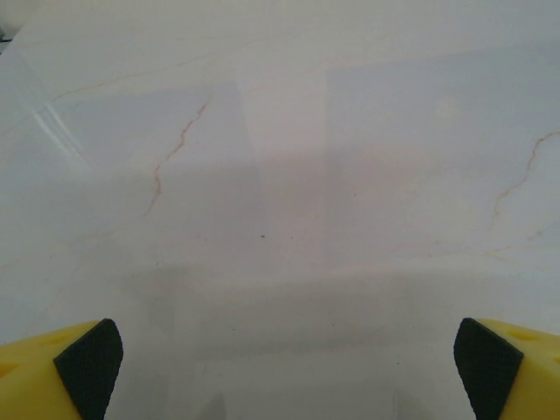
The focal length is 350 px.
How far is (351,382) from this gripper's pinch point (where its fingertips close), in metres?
0.054

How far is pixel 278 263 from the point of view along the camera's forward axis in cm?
16.3

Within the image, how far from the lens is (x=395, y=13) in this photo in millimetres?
291

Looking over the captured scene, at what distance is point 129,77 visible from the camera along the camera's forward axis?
0.904 feet

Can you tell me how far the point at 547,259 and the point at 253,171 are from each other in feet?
0.489

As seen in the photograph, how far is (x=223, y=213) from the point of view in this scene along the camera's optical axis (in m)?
0.184

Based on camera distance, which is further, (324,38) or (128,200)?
(324,38)

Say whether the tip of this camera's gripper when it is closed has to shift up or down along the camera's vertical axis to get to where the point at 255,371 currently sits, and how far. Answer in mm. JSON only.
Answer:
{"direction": "down", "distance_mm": 29}

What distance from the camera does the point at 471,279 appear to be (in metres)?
0.148

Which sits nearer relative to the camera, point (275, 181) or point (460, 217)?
point (460, 217)

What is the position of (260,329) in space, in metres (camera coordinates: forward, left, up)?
(0.145, 0.009, -0.051)

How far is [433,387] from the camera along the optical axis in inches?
4.95

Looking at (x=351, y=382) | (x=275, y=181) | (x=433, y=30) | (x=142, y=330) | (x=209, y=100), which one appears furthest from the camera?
(x=433, y=30)

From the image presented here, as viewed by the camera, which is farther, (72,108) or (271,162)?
(72,108)

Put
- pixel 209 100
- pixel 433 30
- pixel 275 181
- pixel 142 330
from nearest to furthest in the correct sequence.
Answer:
pixel 142 330, pixel 275 181, pixel 209 100, pixel 433 30

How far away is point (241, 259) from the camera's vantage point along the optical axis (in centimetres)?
16.6

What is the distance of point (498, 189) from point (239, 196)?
13.5cm

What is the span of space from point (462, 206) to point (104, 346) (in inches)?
6.45

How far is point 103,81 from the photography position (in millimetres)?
276

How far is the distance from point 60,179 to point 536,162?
276 mm

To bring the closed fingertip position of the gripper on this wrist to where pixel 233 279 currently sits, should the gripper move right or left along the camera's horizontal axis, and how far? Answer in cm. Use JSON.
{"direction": "left", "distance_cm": 2.4}

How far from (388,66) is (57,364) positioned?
25.5cm

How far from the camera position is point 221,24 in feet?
1.025

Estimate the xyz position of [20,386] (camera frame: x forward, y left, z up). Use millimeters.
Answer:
(61, 46, -31)

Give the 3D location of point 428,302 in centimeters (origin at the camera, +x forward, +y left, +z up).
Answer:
(14.4, -6.2, -3.9)

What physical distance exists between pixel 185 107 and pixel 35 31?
9.36 inches

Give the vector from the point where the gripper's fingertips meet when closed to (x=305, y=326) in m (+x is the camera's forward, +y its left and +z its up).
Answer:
(0.050, -0.009, -0.014)
